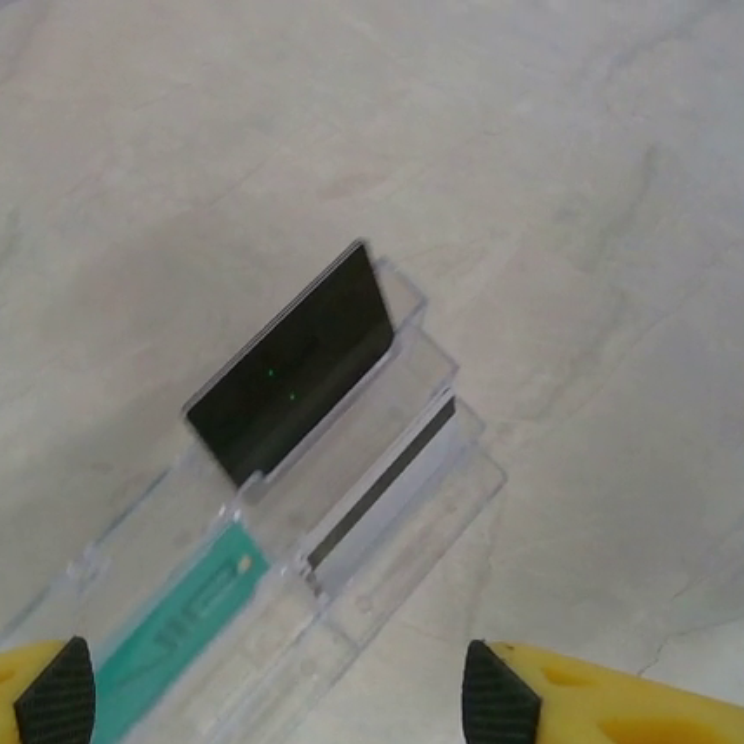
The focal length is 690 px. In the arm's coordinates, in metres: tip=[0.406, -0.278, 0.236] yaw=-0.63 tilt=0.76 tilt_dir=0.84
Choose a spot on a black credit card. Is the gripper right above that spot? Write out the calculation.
Black credit card: pixel (289, 378)
Going straight down, the gripper lands at: (231, 644)
Gap right in the image ≈ 0.015 m
Gap up in the image ≈ 0.086 m
Image right, in the arm's axes = (cos(yaw), sin(yaw)) = (cos(-0.63), sin(-0.63)) = (0.808, -0.589)
Image up, in the arm's axes = (-sin(yaw), cos(yaw)) = (0.589, 0.808)
Move = gap right × image right + gap up × image up = 0.015 × (0.808, -0.589) + 0.086 × (0.589, 0.808) = (0.063, 0.061) m
Goal = tip + move = (0.406, -0.278) + (0.063, 0.061) = (0.469, -0.217) m
Length of the move = √(0.063² + 0.061²) = 0.088 m
Lined up (within 0.02 m)? 0.088 ≥ 0.02, so no
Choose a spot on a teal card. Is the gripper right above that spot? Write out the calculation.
Teal card: pixel (216, 590)
Going straight down, the gripper lands at: (231, 644)
Gap right in the image ≈ -0.008 m
Gap up in the image ≈ 0.019 m
Image right, in the arm's axes = (cos(yaw), sin(yaw)) = (cos(-0.63), sin(-0.63)) = (0.808, -0.589)
Image up, in the arm's axes = (-sin(yaw), cos(yaw)) = (0.589, 0.808)
Move = gap right × image right + gap up × image up = -0.008 × (0.808, -0.589) + 0.019 × (0.589, 0.808) = (0.005, 0.020) m
Goal = tip + move = (0.406, -0.278) + (0.005, 0.020) = (0.411, -0.258) m
Length of the move = √(0.005² + 0.020²) = 0.021 m
Lined up (within 0.02 m)? 0.021 ≥ 0.02, so no
